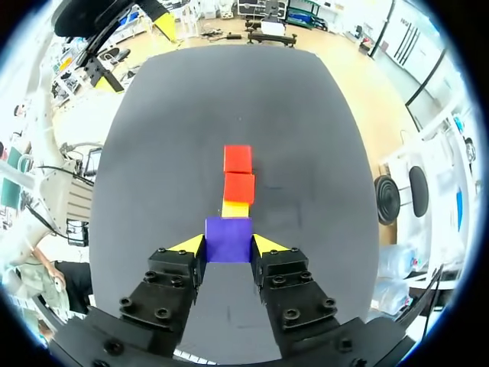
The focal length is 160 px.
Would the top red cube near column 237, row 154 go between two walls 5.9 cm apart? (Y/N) Y.
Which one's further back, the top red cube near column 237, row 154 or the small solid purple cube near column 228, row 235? The top red cube.
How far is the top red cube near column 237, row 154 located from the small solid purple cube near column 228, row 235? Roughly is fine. Approx. 10 cm.
